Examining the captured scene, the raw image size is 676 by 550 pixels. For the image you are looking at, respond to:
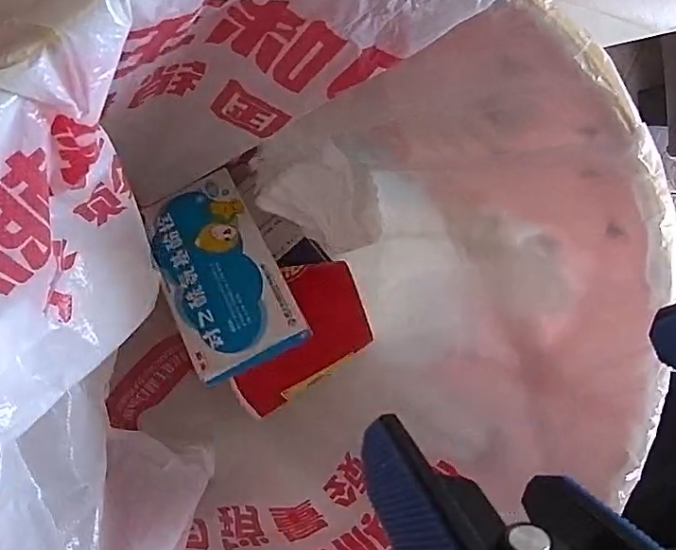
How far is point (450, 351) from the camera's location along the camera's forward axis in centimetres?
29.2

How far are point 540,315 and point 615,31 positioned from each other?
0.180m

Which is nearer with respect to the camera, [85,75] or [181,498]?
[85,75]

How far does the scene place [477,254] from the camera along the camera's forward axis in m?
0.270

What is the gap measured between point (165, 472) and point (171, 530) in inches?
1.23

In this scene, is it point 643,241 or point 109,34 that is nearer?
point 109,34

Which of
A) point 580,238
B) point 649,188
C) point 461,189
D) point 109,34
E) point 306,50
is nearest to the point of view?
point 109,34

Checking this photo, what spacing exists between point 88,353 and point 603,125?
0.182 meters

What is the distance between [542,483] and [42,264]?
0.417 feet

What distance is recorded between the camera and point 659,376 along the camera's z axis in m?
0.188

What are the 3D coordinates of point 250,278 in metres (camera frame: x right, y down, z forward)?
(-0.045, 0.002, 0.297)

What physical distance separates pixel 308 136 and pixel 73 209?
17.1 centimetres

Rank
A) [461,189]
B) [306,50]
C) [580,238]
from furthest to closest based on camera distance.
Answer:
[461,189] > [580,238] > [306,50]

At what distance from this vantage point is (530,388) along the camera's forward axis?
0.244 meters

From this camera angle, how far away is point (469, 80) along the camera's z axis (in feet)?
0.612

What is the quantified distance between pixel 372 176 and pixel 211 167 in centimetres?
9.5

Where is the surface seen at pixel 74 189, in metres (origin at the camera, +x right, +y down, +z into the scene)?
(-0.066, -0.022, 0.136)

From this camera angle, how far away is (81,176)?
13.1 centimetres

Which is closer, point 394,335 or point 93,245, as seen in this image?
point 93,245

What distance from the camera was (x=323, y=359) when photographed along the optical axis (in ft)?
1.064

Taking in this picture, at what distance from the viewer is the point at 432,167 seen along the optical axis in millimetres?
259

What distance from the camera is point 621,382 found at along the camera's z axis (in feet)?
0.658

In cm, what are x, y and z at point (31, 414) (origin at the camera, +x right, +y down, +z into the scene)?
(-8.0, 3.8, 13.6)
